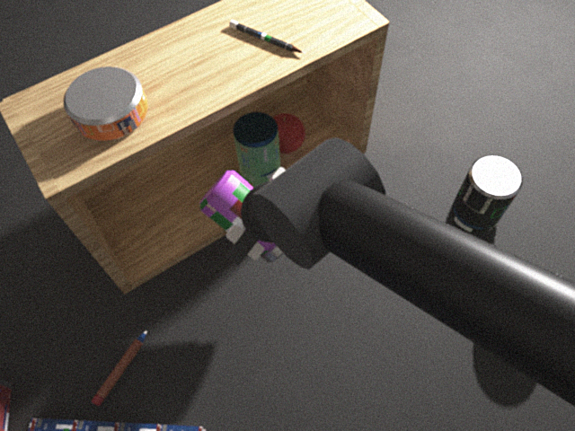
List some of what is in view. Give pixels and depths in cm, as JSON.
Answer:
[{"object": "marker", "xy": [119, 370], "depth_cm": 70.1}, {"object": "can", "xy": [257, 147], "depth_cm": 73.3}]

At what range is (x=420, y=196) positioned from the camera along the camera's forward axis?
841 mm

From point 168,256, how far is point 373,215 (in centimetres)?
49.3

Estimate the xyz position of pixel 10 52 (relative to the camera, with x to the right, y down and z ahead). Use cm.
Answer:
(-55.8, -32.8, 103.3)

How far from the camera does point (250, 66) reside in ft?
2.030

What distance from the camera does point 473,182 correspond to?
2.378 ft

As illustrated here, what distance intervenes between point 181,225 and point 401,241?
53.1 centimetres

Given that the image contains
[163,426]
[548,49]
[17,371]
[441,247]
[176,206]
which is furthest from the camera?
[548,49]

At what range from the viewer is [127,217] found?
2.679 feet

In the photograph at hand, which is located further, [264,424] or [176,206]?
[176,206]

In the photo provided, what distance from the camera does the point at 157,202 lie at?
0.829 meters

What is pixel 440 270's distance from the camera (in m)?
0.308

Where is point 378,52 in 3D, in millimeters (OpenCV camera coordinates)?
(122, -218, 687)

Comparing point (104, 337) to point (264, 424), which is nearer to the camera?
point (264, 424)

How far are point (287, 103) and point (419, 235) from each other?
0.639m

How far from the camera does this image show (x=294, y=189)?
1.283 ft

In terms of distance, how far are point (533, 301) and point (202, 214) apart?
60.9cm

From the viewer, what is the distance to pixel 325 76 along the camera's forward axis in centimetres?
83.8
